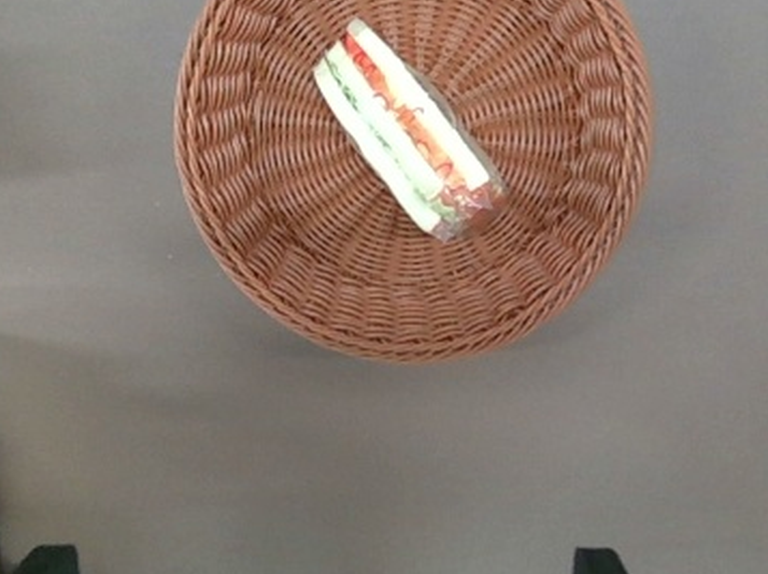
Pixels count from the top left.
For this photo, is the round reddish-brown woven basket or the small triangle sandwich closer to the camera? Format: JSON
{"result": "small triangle sandwich"}

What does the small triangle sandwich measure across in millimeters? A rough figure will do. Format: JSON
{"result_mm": 52}

